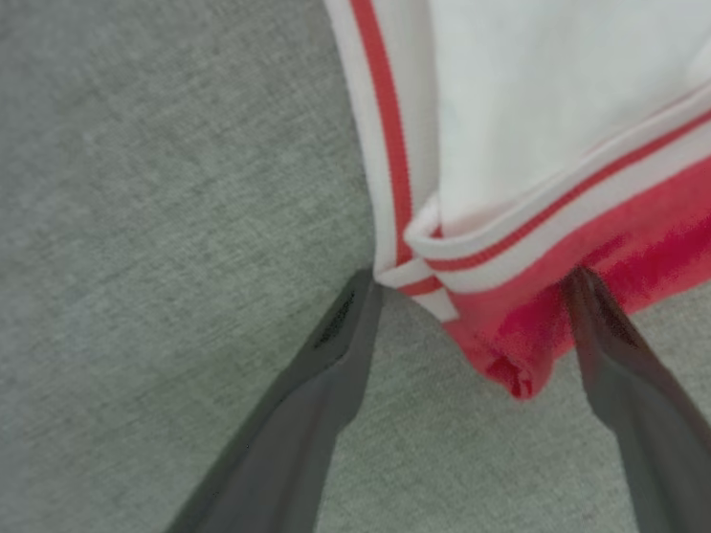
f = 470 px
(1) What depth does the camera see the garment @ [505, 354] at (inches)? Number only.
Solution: 3.9
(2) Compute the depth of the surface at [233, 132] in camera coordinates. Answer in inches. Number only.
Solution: 3.6
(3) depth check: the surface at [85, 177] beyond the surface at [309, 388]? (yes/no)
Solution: yes
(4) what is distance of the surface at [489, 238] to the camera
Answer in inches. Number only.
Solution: 3.3
